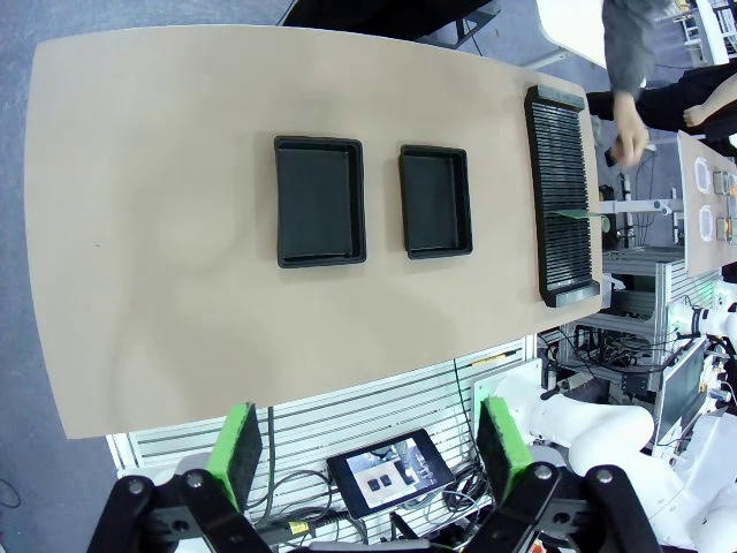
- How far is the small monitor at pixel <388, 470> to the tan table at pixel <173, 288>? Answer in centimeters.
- Around 57 cm, point to point.
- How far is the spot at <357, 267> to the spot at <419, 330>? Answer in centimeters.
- Around 17 cm, point to point.
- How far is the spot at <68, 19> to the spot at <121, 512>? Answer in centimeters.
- Around 171 cm, point to point.
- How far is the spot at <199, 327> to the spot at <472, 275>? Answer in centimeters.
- Around 49 cm, point to point.
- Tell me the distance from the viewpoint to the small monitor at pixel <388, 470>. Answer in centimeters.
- Close to 82 cm.
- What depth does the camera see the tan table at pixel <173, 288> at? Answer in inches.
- Somewhere near 21 in.
